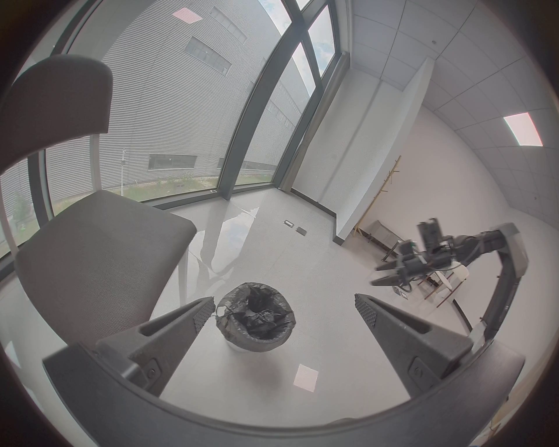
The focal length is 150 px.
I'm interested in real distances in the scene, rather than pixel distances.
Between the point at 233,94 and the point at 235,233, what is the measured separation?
1178 mm

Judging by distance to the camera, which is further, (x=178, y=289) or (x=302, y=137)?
(x=302, y=137)

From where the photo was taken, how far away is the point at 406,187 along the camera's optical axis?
226.1 cm

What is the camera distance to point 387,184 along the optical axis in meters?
2.38

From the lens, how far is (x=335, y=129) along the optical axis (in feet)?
8.05

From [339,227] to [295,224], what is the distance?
0.65 m

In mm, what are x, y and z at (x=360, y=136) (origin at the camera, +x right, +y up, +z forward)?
(1498, 1614, 2336)

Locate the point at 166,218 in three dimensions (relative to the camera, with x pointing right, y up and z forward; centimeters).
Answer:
(-30.0, 1.4, 34.8)

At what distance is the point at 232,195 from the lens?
1747 mm

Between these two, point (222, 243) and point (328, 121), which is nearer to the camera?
point (222, 243)

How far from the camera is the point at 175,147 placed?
0.88 metres

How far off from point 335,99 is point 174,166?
117.13 inches

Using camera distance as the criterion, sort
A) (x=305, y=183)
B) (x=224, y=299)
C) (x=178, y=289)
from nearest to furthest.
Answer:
(x=224, y=299)
(x=178, y=289)
(x=305, y=183)

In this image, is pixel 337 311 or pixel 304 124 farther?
pixel 304 124

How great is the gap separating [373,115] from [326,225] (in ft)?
7.28

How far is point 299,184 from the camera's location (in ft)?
9.96

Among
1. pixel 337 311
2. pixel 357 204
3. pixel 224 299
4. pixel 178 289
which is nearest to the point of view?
pixel 224 299

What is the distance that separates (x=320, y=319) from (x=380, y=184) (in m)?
1.55

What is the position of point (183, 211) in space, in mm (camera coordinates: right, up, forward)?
(-760, 106, 1094)

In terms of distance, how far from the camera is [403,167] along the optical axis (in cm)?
218.0

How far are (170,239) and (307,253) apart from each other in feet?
4.00

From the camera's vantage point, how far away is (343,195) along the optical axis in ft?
9.13

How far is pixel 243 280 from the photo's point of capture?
838 millimetres
